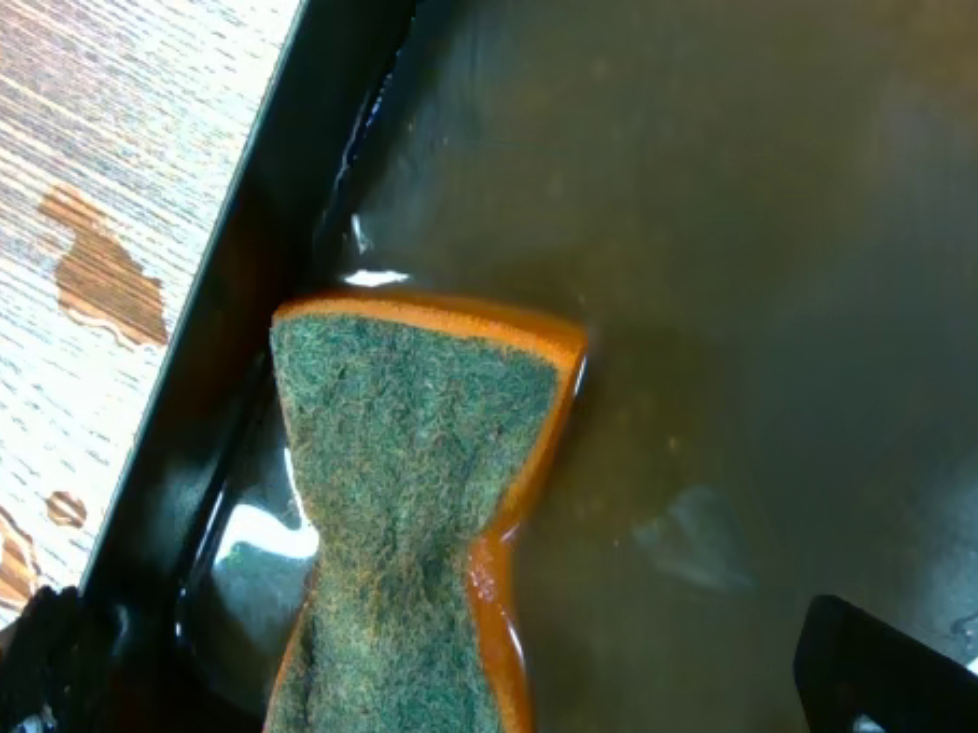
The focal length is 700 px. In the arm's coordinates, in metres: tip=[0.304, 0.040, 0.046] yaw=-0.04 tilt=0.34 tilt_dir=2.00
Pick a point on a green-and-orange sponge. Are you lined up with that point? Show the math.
Green-and-orange sponge: pixel (418, 518)
Where the gripper would land: (487, 511)
Gap right in the image ≈ -0.009 m
Gap up in the image ≈ 0.008 m
Image right, in the arm's axes = (cos(yaw), sin(yaw)) = (cos(-0.04), sin(-0.04)) = (0.999, -0.040)
Image up, in the arm's axes = (-sin(yaw), cos(yaw)) = (0.040, 0.999)
Move = gap right * image right + gap up * image up = -0.009 * (0.999, -0.040) + 0.008 * (0.040, 0.999) = (-0.009, 0.008) m
Goal = tip + move = (0.304, 0.040) + (-0.009, 0.008) = (0.295, 0.048) m
Length of the move = sqrt((-0.009)^2 + 0.008^2) = 0.012 m
Lined up (within 0.02 m)? 0.012 < 0.02, so yes
